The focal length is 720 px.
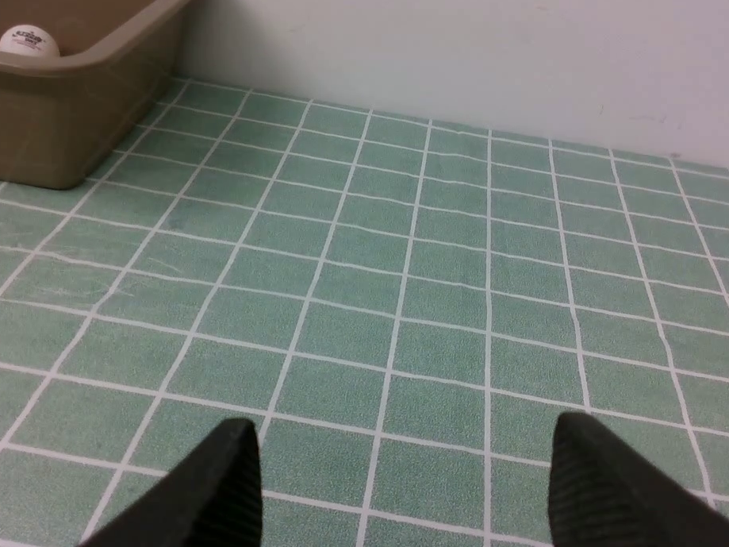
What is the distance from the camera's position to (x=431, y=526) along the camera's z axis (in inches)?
10.87

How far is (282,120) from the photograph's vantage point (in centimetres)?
54.0

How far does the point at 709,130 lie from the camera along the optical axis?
556 millimetres

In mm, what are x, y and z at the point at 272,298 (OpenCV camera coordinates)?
(-48, 13, 373)

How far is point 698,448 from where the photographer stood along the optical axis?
1.065 ft

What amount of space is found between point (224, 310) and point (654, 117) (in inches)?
14.89

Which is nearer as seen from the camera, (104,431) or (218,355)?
(104,431)

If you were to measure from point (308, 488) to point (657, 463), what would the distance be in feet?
0.508

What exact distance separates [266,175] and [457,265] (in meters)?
0.144

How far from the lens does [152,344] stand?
1.107 feet

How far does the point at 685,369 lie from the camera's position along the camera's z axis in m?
0.368

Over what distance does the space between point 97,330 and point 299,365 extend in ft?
0.312

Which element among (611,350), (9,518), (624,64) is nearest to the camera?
(9,518)

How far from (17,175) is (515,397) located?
0.307 metres

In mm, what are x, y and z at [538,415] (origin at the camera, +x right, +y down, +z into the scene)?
(80, 66, 330)

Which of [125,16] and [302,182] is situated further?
[125,16]

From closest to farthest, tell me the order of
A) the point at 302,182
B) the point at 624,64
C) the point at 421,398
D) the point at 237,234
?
the point at 421,398, the point at 237,234, the point at 302,182, the point at 624,64

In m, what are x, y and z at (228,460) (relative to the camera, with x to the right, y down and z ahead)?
(-0.018, 0.025, 0.098)

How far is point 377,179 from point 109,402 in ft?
0.802

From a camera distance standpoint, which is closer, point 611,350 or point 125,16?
point 611,350

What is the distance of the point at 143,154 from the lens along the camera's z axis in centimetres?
47.6

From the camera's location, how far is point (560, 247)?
44.7 cm

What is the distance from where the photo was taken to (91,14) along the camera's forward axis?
0.542 meters
